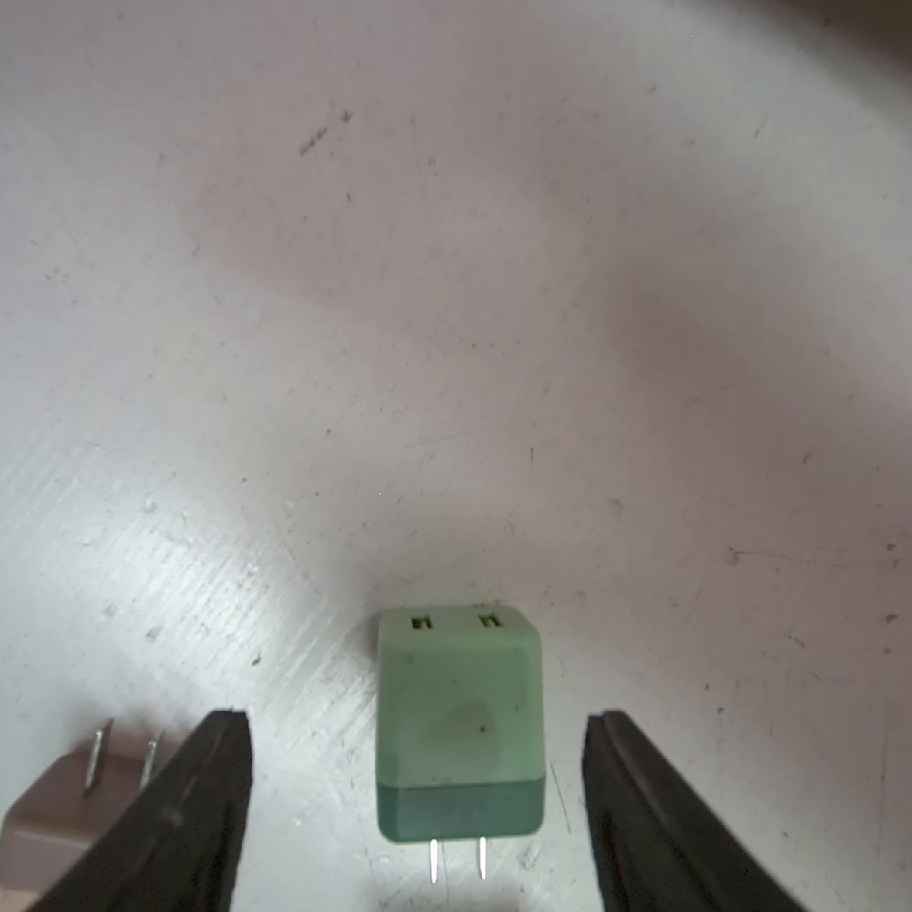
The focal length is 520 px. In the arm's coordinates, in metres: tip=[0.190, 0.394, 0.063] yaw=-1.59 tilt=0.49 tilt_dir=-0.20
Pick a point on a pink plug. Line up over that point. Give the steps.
Pink plug: pixel (63, 818)
Spot straight below the gripper: (423, 688)
Gap right in the picture ≈ -0.081 m
Gap up in the picture ≈ -0.030 m
Picture right, in the arm's axes = (cos(yaw), sin(yaw)) = (cos(-1.59), sin(-1.59)) = (-0.019, -1.000)
Picture up, in the arm's axes = (-sin(yaw), cos(yaw)) = (1.000, -0.019)
Move = gap right × picture right + gap up × picture up = -0.081 × (-0.019, -1.000) + (-0.030) × (1.000, -0.019) = (-0.028, 0.082) m
New position = tip + move = (0.190, 0.394) + (-0.028, 0.082) = (0.162, 0.476) m
Length of the move = √((-0.028)² + 0.082²) = 0.087 m
Already lined up (within 0.02 m)? 0.087 ≥ 0.02, so no
